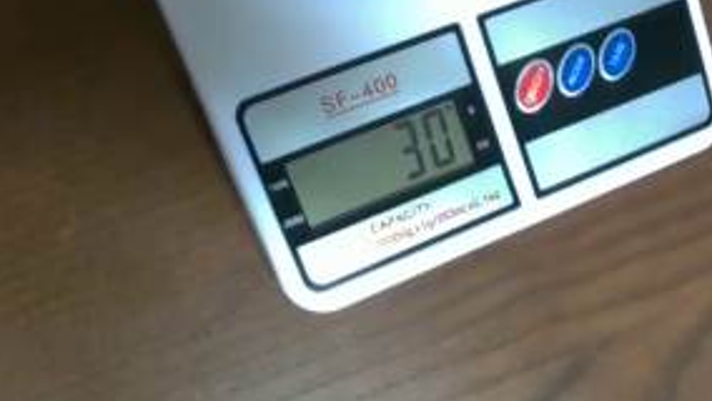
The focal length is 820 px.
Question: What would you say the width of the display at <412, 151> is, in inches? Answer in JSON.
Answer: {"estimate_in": 0.8}

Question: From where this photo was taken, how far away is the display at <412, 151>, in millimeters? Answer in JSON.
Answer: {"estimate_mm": 230}

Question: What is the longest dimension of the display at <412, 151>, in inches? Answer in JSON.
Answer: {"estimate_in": 2.0}

